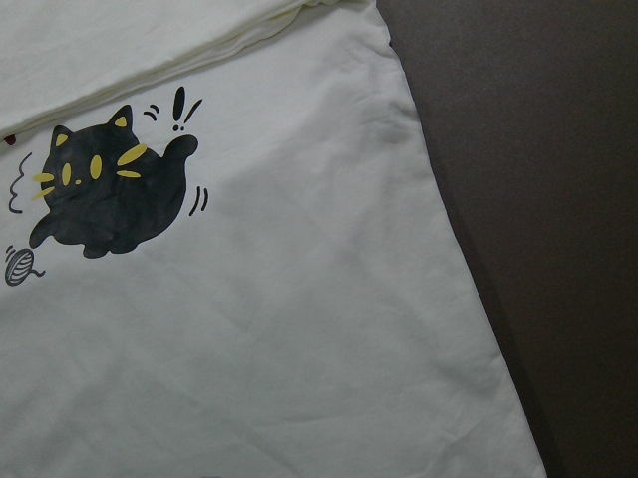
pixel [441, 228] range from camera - 266 mm
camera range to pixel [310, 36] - 322 mm
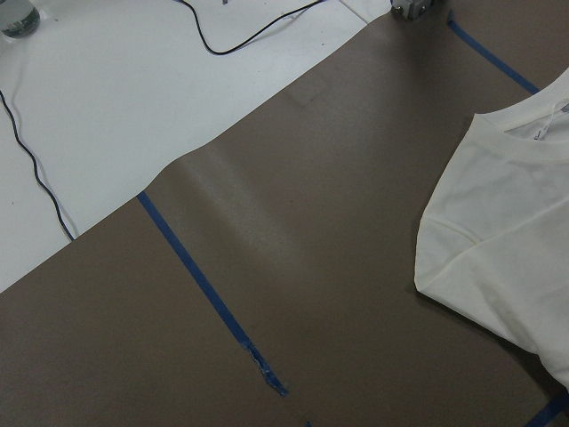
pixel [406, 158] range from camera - 429 mm
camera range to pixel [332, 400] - 359 mm
